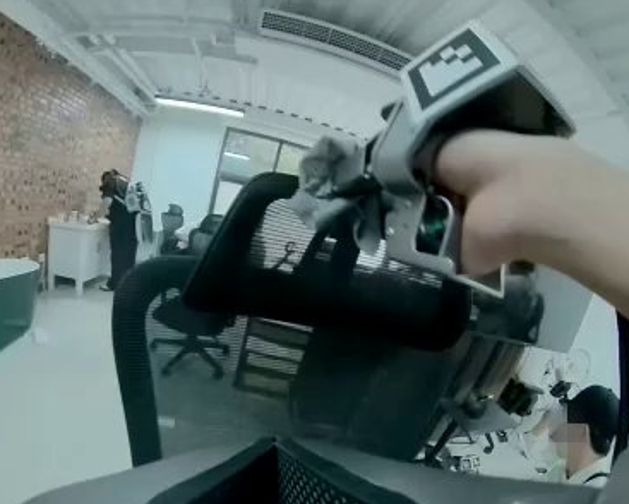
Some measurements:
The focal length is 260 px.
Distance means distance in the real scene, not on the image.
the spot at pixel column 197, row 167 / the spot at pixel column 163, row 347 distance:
4.07 metres
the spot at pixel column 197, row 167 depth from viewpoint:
3.71 metres
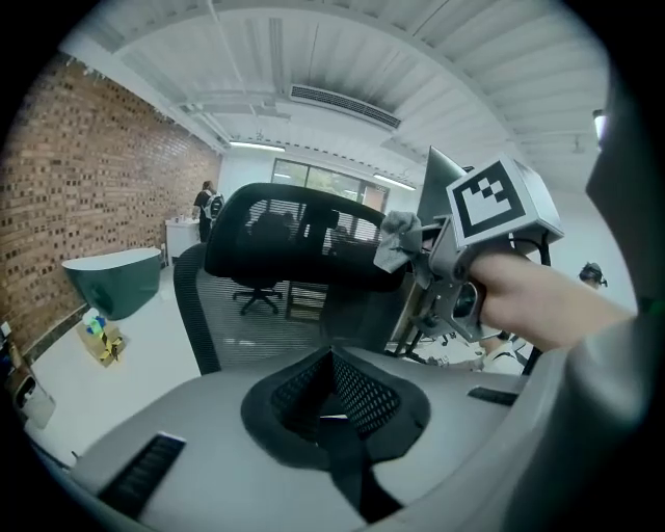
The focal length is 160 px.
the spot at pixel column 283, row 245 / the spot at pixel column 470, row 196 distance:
0.24 metres
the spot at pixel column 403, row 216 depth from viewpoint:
0.23 metres
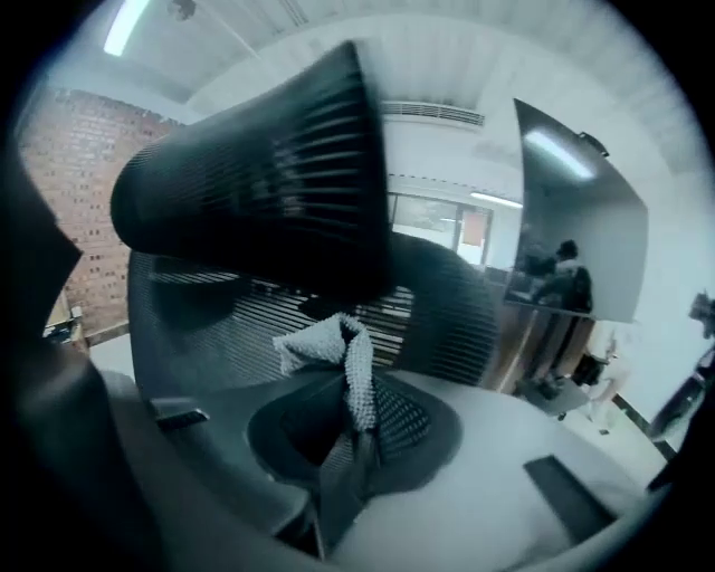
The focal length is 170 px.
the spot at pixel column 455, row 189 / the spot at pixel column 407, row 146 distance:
1.75 metres
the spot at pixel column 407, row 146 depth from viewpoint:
1.95 metres
